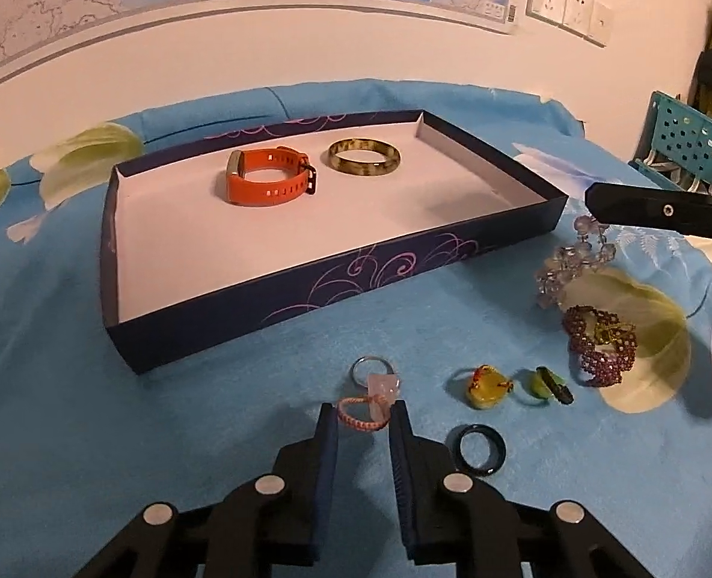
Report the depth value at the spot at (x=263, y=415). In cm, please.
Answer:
~13.7 cm
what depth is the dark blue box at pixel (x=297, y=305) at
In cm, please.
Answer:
~17.1 cm
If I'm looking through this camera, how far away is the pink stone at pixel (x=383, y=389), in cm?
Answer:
~14.3 cm
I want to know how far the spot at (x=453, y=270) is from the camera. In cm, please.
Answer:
~21.1 cm
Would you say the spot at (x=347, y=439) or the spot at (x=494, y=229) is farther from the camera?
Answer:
The spot at (x=494, y=229)
